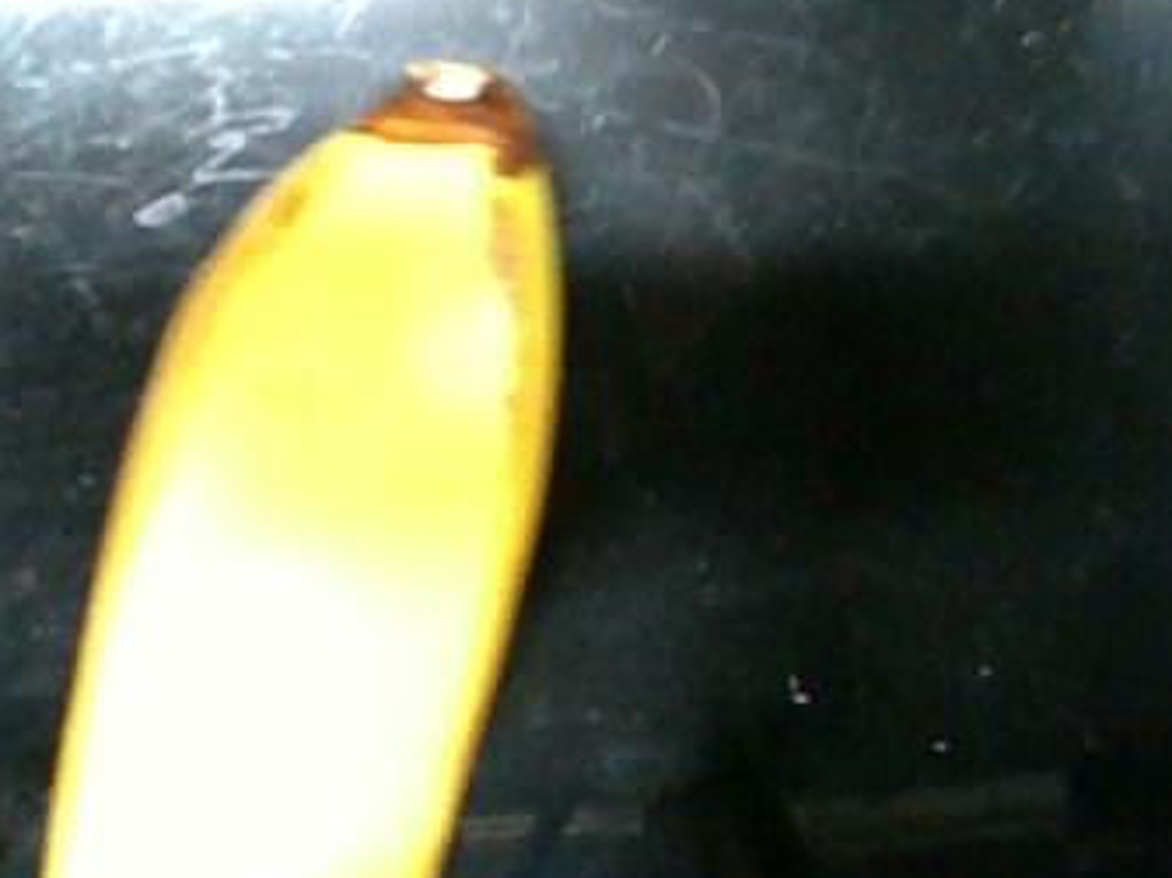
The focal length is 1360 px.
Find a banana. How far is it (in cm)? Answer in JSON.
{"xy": [327, 592], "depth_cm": 10.7}
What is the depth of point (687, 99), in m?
0.14
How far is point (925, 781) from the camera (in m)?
0.15
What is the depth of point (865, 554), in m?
0.15
